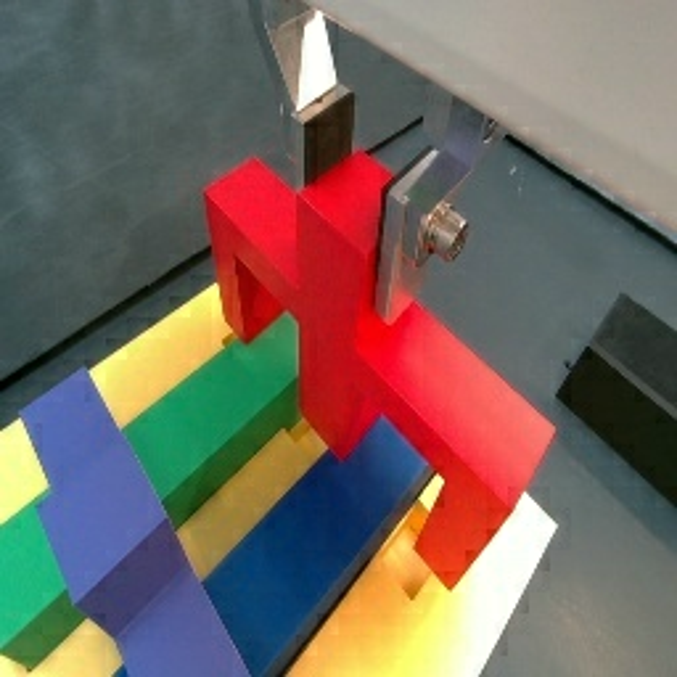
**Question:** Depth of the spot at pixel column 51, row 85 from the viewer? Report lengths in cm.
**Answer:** 30.5 cm

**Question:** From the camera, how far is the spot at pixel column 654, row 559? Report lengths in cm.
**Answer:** 26.8 cm

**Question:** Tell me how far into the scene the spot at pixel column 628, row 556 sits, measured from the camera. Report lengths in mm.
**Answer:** 267 mm

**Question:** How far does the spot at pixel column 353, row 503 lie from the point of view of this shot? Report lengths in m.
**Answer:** 0.187 m

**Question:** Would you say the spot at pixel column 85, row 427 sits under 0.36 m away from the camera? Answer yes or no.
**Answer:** yes

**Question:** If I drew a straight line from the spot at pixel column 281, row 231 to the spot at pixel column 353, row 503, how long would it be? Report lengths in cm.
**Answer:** 9.5 cm

